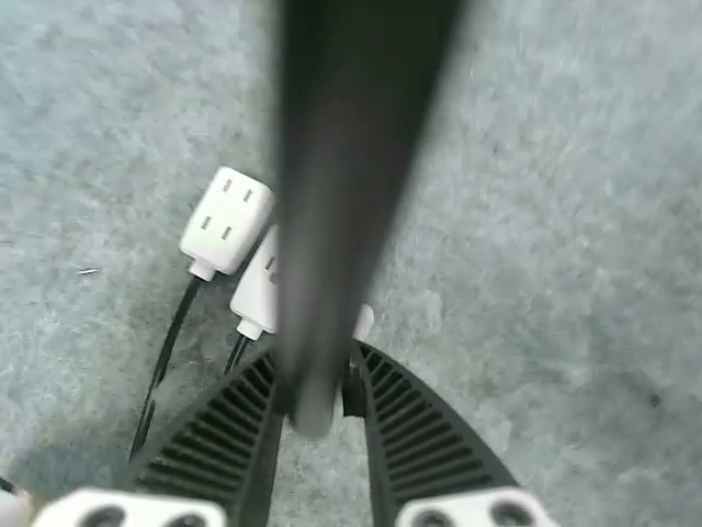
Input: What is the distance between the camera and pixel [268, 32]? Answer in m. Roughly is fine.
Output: 0.27 m, roughly.
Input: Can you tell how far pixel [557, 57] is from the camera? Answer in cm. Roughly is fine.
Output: It's 26 cm away.
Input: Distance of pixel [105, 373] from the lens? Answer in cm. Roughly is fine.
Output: Around 26 cm.
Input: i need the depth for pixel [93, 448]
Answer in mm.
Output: It's roughly 257 mm from the lens.
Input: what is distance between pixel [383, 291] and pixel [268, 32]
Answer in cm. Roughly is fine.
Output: My estimate is 15 cm.
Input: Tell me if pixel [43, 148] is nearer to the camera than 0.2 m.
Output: No.
